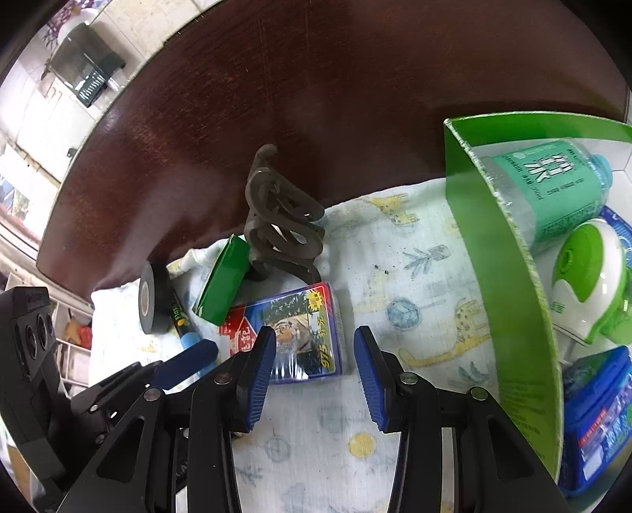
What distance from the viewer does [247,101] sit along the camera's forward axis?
0.10 metres

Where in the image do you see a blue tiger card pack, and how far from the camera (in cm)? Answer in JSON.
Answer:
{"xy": [304, 328], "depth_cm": 13.8}

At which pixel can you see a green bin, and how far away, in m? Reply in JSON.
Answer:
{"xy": [514, 276], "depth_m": 0.072}

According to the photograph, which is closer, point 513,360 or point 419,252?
point 513,360

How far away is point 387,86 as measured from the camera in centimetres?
9.1

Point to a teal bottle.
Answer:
[549, 186]

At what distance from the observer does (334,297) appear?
0.15 metres

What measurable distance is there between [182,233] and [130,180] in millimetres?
68

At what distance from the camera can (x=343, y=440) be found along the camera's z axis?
116 mm

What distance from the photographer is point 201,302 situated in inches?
5.46

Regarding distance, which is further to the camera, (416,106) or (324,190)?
(324,190)

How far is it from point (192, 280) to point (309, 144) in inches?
6.74

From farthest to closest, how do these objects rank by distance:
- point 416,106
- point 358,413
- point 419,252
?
point 419,252
point 358,413
point 416,106

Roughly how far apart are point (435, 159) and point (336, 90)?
76mm

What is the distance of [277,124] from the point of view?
111 millimetres

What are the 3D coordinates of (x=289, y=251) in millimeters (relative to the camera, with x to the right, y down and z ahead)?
(-13, -10, 129)

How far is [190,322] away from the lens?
0.637 feet

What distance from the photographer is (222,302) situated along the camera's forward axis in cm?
14.3

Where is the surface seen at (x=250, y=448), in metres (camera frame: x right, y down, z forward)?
(-0.045, 0.124, 0.132)

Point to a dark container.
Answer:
(87, 67)

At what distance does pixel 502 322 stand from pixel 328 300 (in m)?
0.10
